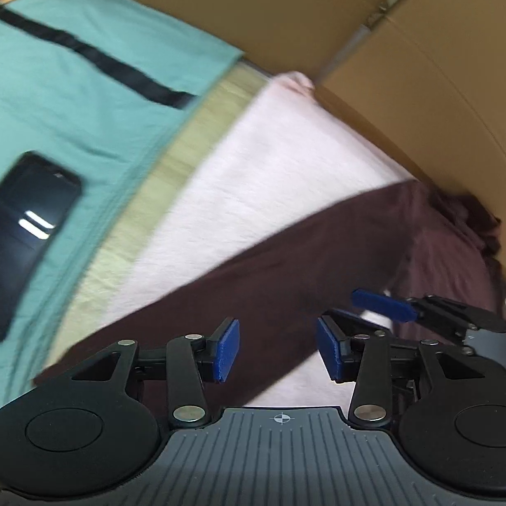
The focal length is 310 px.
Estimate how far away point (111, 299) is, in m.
0.20
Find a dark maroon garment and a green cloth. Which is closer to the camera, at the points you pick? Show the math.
Dark maroon garment: at (405, 239), depth ≈ 38.8 cm
Green cloth: at (36, 101), depth ≈ 20.8 cm
Comparison: 20.8 < 38.8
Closer: green cloth
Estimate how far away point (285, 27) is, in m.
0.34
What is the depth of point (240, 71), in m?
0.39
